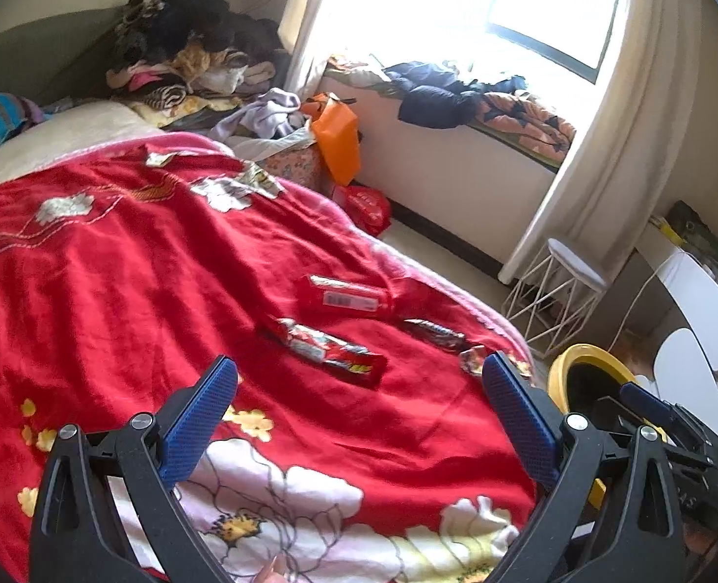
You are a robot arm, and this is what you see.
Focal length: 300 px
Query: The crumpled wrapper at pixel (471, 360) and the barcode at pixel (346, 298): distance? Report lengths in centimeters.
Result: 13.7 cm
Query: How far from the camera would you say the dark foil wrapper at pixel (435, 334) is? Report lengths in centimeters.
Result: 29.5 cm
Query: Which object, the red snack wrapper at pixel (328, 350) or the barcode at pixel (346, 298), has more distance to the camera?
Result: the barcode
